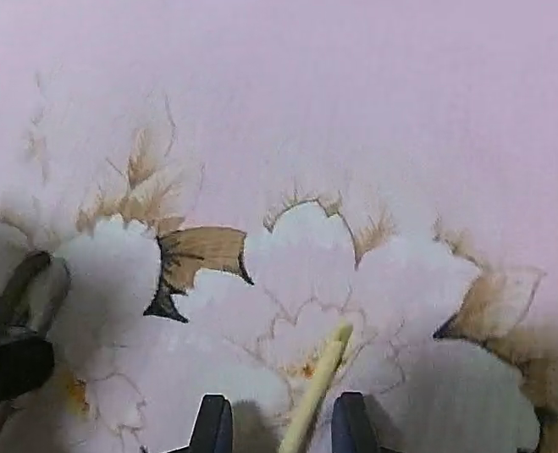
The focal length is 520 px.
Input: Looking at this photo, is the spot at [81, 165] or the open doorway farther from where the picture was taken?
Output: Not in this picture.
Input: Find a wooden chopstick and give the pixel.
Output: [314, 386]
Input: Depth of the spot at [19, 254] from the viewer?
Output: 0.158 m.
